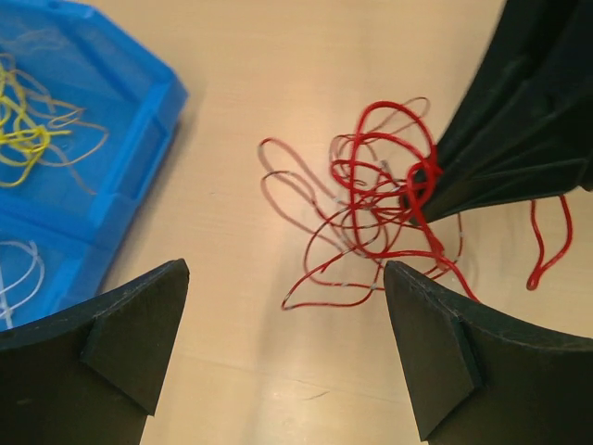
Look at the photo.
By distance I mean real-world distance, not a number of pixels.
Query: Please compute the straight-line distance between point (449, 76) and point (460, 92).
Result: 19 mm.
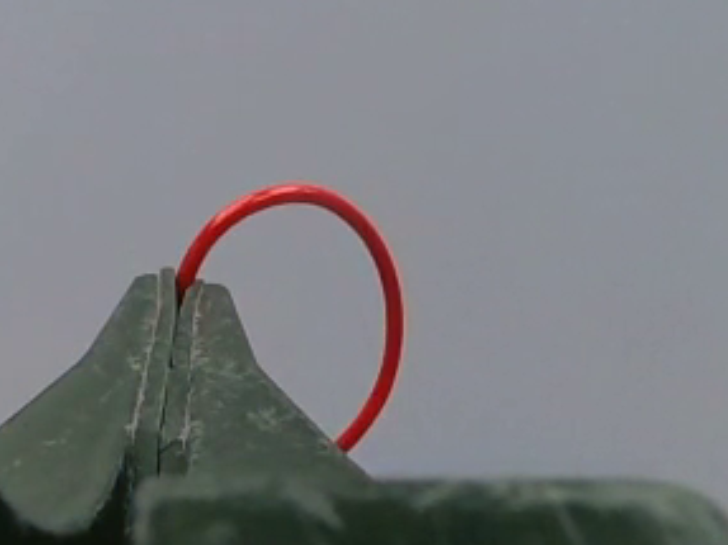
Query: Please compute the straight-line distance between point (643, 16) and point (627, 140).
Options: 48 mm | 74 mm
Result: 74 mm
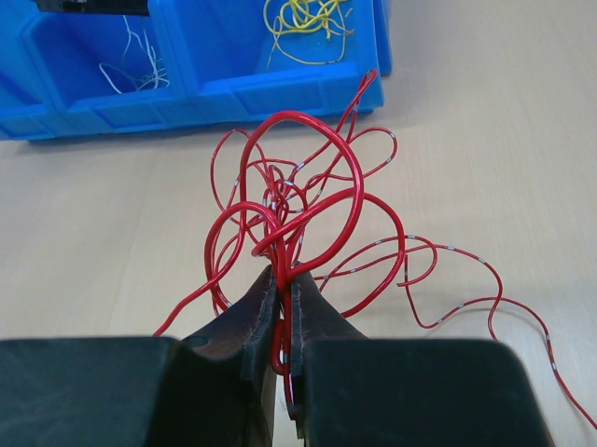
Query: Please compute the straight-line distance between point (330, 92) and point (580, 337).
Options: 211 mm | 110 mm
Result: 211 mm
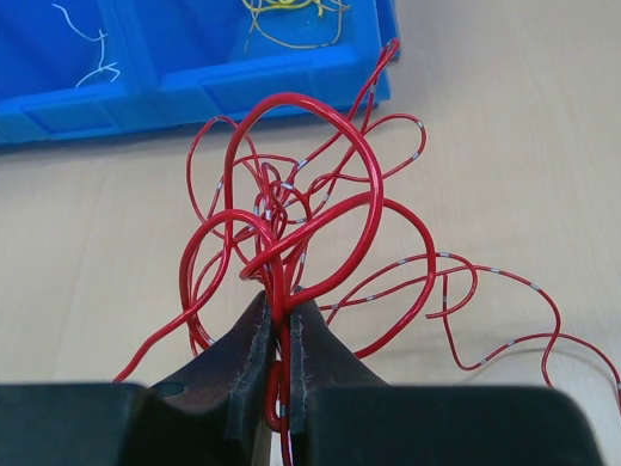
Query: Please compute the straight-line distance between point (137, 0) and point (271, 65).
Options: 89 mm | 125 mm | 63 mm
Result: 89 mm
